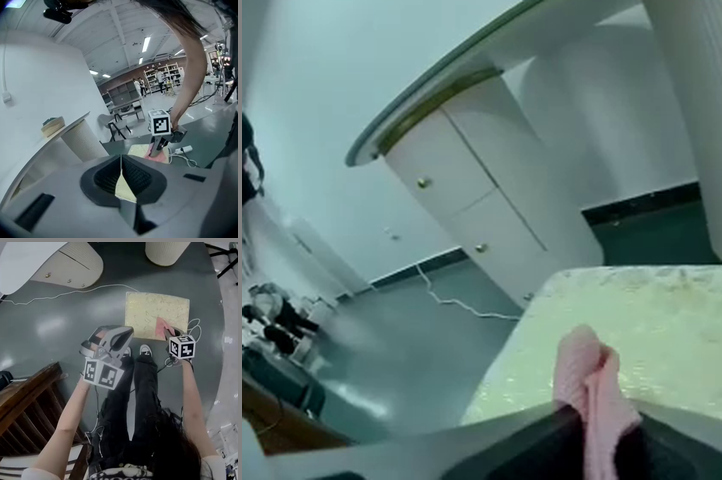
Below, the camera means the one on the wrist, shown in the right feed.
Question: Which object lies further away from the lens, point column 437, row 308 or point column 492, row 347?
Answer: Point column 437, row 308

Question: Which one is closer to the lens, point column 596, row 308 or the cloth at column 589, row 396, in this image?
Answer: The cloth at column 589, row 396

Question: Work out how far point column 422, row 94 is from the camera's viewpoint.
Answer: 51.1 cm

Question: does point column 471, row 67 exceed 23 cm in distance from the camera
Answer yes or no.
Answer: Yes

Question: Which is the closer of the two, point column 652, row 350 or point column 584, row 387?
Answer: Point column 584, row 387

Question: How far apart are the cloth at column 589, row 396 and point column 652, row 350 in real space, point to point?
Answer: 10.7 cm

